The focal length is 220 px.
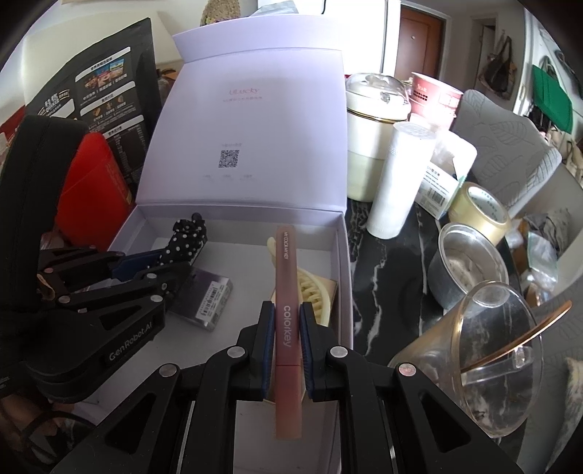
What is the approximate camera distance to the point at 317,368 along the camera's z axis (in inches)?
2.74

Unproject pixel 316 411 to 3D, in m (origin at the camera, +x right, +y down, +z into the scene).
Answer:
(0.023, 0.125, 0.139)

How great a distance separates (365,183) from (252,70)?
0.20m

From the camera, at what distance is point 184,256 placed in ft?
0.56

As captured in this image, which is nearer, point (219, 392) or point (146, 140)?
point (219, 392)

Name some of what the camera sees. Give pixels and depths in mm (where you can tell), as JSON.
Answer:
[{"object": "long pink colorkey box", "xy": [286, 292], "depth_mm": 123}, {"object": "open lavender box", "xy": [343, 263], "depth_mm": 170}, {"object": "metal bowl", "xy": [470, 263], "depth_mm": 199}, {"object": "tape roll", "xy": [477, 208], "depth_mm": 215}, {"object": "tipped glass jug", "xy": [488, 350]}, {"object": "cream pot", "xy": [372, 139], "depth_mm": 205}]

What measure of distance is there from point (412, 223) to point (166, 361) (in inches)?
12.70

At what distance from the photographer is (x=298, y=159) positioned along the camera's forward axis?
7.62 inches

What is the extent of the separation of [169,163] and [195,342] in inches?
7.19

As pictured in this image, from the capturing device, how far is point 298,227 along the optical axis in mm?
211

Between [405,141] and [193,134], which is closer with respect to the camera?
[405,141]

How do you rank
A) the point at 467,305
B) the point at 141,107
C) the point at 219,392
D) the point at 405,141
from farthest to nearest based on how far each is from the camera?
the point at 141,107 > the point at 405,141 > the point at 467,305 > the point at 219,392

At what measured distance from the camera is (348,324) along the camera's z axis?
0.433 feet

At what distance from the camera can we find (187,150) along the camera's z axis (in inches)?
8.03

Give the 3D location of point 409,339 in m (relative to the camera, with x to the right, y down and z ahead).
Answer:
(0.114, 0.084, 0.174)

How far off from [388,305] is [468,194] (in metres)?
0.21

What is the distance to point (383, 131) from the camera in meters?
0.20

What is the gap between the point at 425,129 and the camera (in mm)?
167
